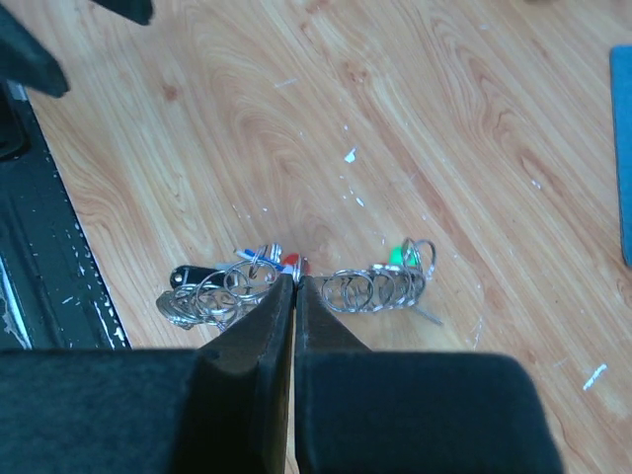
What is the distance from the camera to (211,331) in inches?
11.47

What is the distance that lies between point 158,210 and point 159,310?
0.08 meters

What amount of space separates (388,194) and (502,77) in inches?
6.35

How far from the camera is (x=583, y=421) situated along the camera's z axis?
0.28m

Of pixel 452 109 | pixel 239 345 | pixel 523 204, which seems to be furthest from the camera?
pixel 452 109

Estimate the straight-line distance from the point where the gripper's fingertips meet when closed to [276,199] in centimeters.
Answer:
17.9

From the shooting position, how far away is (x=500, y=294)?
0.30 metres

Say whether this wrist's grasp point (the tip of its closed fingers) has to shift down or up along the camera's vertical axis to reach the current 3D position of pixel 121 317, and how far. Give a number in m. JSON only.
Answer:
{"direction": "down", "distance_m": 0.044}

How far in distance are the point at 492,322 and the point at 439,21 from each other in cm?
28.6

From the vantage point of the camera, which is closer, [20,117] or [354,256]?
[354,256]

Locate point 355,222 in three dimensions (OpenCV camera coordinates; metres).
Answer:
(0.035, -0.010, 0.315)

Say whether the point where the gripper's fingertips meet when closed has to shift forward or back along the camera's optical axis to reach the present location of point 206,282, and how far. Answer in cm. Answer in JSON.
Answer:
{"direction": "forward", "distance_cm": 14.5}

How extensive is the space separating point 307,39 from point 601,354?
0.36 meters

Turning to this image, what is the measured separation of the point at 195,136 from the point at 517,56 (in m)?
0.31

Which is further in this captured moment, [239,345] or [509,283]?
[509,283]

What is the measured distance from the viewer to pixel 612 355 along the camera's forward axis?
28.8cm

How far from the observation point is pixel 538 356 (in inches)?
11.32

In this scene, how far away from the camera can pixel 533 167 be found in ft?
1.08

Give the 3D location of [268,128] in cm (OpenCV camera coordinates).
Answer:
(-3.9, -9.3, 33.7)

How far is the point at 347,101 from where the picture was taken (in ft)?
1.13

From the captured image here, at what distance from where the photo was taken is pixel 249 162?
329 millimetres

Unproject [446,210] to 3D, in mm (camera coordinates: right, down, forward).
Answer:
(111, -20, 318)

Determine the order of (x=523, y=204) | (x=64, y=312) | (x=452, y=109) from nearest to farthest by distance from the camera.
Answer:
(x=64, y=312) < (x=523, y=204) < (x=452, y=109)

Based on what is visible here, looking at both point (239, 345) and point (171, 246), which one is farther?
point (171, 246)

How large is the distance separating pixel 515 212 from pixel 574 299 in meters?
0.08

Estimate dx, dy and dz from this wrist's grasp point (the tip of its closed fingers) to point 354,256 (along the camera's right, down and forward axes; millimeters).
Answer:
(39, -2, 158)

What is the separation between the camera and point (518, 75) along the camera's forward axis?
0.35 m
